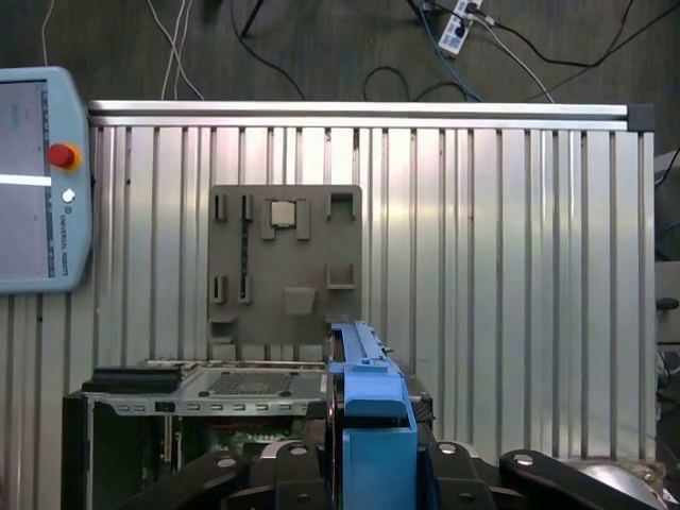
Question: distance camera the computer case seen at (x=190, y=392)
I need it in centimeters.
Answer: About 42.9 centimeters.

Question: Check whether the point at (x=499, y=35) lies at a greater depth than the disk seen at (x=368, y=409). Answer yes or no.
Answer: yes

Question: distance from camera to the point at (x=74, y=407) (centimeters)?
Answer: Roughly 40.4 centimeters from the viewpoint.

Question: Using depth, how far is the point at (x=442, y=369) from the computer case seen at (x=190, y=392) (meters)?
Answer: They're about 0.331 meters apart.

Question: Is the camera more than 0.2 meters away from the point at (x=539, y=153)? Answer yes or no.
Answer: yes

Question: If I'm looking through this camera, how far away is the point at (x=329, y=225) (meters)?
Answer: That's 0.576 meters.

